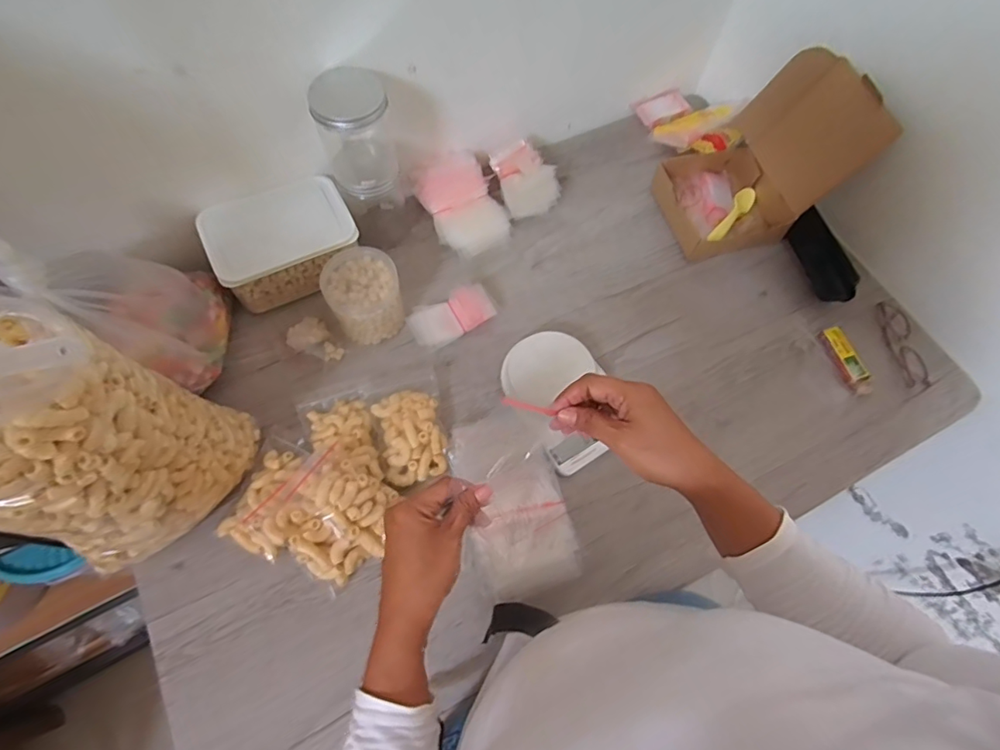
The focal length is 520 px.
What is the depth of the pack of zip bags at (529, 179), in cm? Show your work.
Edges: (513, 142), (540, 214)
Actual span ≈ 12.2 cm
Span in the image = √((540 - 513)² + (214 - 142)²) = 77 px
Distance from the camera = focal length × actual span / span in the image = 520 × 12.2 / 77 = 82.4 cm
